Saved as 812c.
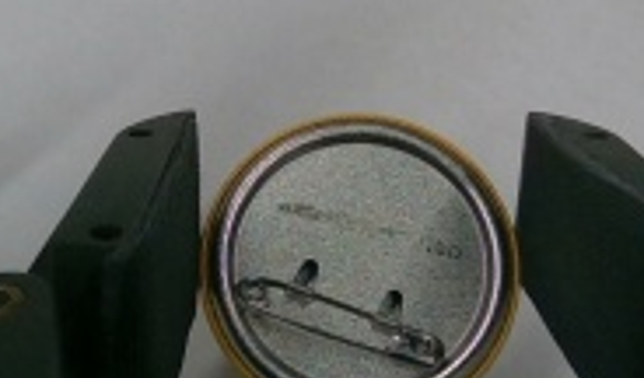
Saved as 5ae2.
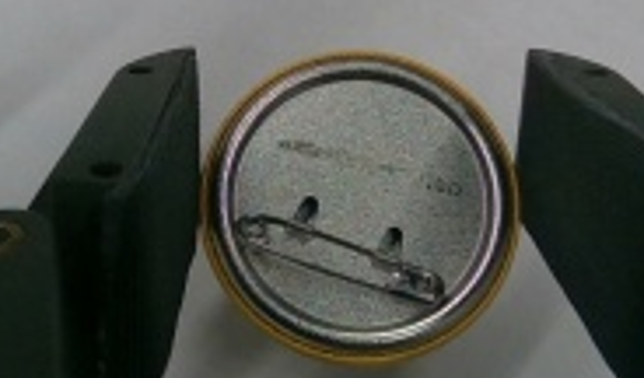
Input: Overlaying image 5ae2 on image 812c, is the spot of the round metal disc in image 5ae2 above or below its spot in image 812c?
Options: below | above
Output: above
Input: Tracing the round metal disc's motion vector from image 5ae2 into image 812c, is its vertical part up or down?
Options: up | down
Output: down
